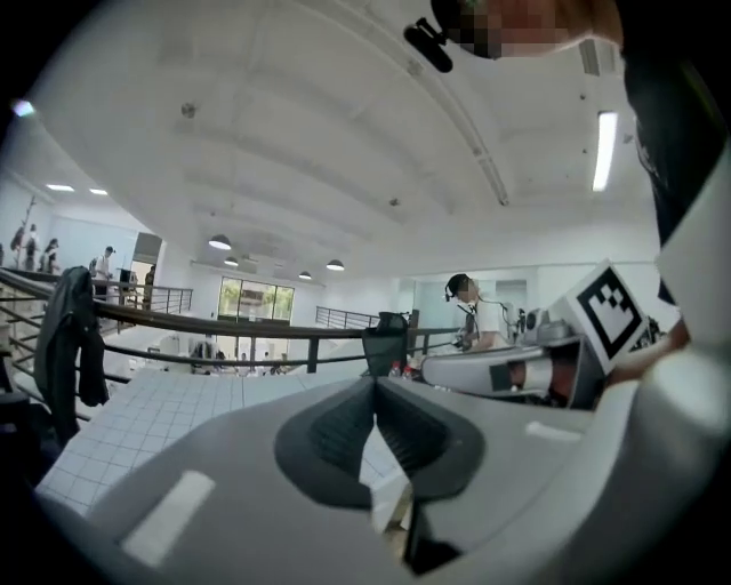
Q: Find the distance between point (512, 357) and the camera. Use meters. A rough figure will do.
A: 0.1
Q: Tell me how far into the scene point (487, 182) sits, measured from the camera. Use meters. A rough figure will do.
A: 2.1
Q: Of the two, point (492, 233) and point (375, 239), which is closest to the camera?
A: point (492, 233)
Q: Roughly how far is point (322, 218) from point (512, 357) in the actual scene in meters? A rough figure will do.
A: 4.8
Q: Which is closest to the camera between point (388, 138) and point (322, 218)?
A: point (388, 138)
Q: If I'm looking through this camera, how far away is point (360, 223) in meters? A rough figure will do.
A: 4.7
